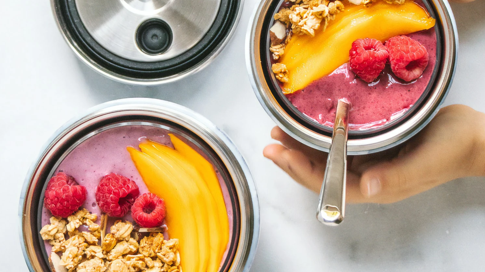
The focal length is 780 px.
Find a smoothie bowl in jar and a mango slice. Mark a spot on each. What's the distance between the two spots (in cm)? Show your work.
Smoothie bowl in jar: at (353, 48), depth ≈ 37.6 cm
Mango slice: at (342, 37), depth ≈ 38.3 cm
Offset across the image ≈ 0.7 cm
Depth offset = 38.3 − 37.6 = 0.7 cm
Straight-line distance = √(offset across the image² + depth offset²) = √(0.7² + 0.7²) = 1.0 cm
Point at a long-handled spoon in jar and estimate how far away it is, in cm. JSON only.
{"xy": [336, 170], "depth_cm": 33.1}
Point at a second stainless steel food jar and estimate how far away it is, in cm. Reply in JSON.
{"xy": [189, 133], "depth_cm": 41.2}
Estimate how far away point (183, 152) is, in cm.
41.0
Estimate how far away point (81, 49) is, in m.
0.447
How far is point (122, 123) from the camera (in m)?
0.410
